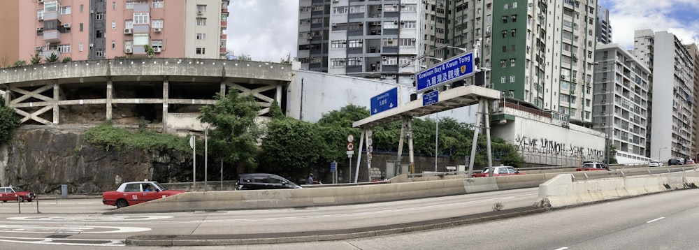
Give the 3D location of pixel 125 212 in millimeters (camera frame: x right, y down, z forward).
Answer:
(-9132, 3576, 20375)

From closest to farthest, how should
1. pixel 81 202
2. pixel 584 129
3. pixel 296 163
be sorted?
pixel 81 202
pixel 296 163
pixel 584 129

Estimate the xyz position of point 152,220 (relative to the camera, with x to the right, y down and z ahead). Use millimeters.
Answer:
(-6796, 3284, 17203)

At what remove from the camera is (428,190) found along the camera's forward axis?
25.0 metres

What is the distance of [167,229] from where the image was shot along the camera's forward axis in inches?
571

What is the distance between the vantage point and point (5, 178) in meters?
47.0

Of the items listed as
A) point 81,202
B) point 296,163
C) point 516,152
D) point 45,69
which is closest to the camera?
point 81,202

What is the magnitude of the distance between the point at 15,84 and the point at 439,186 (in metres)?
51.7

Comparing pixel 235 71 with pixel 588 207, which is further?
pixel 235 71

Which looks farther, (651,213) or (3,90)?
(3,90)

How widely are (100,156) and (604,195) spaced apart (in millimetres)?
39971

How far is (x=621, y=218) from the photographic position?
49.2 ft

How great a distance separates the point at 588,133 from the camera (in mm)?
79812

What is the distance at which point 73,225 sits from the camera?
53.4ft

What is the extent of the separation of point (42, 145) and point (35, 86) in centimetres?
1421

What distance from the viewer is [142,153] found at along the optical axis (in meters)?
43.5

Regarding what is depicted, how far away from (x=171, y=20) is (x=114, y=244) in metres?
60.1

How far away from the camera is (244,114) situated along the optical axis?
40.9 m

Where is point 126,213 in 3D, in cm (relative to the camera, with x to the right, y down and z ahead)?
(-904, 358, 2023)

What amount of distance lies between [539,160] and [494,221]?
186ft

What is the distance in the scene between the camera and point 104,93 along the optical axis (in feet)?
194

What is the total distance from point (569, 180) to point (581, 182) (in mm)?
1194

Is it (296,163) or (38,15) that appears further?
(38,15)
